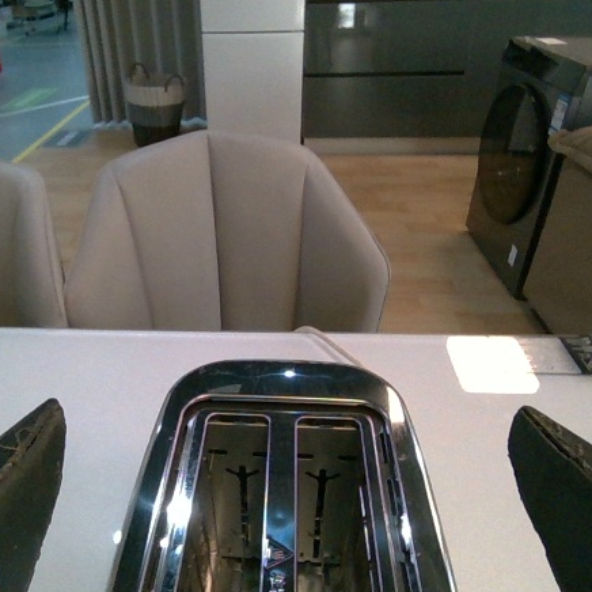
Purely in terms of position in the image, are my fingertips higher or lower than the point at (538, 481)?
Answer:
higher
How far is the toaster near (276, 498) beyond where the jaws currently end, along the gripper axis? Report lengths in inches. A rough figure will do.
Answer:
4
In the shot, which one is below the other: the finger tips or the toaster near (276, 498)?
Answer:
the toaster near (276, 498)
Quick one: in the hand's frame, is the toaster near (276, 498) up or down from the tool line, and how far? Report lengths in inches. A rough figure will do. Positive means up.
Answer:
-6
